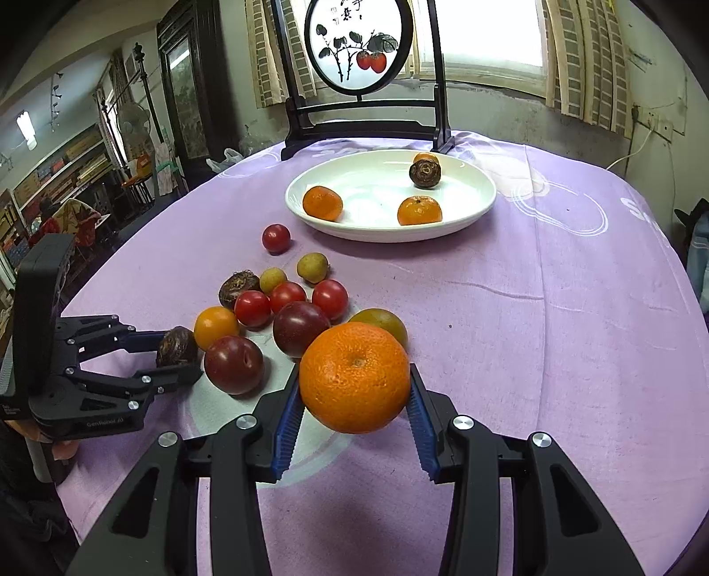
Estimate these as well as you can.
[request] What's the distance to the tangerine from the camera position? Measure in cm.
[reply] 10 centimetres
[request] Give me the width of the tangerine, please. Measure in cm.
[reply] 5 centimetres
